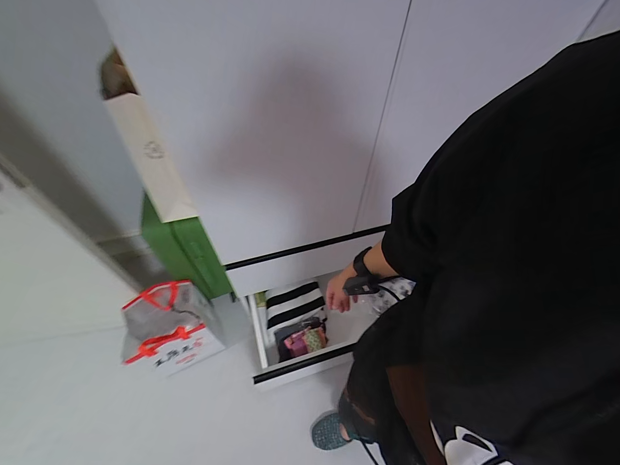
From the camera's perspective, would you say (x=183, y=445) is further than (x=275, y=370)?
Yes

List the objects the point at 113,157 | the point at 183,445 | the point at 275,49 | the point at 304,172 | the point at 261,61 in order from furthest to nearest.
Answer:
1. the point at 183,445
2. the point at 113,157
3. the point at 304,172
4. the point at 261,61
5. the point at 275,49

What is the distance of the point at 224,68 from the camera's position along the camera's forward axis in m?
0.45

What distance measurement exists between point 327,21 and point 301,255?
27.60 inches

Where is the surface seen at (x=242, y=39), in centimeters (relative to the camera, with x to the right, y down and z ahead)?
(-9.2, -26.3, 36.5)

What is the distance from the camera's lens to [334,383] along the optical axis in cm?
106.4

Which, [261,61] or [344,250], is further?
[344,250]

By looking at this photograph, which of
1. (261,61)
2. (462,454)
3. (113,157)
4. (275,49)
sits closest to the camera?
(462,454)

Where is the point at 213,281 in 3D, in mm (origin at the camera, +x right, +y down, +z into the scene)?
(-406, 207, 1132)

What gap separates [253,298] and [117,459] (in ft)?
3.10

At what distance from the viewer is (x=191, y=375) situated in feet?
4.22

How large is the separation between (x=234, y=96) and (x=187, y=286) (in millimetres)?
836

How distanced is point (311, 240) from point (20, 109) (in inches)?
41.28

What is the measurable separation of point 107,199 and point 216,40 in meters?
1.13

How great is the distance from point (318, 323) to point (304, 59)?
2.997 ft

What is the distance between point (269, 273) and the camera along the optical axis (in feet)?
3.09

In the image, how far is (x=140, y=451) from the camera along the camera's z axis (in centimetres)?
117.6

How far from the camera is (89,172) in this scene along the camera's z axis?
3.652ft

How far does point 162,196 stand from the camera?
765mm

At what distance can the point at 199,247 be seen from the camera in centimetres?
95.5

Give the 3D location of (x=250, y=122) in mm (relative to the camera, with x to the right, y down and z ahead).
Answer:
(-128, -238, 581)

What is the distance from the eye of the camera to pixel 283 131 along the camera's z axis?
596 millimetres

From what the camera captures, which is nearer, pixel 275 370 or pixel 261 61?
pixel 261 61
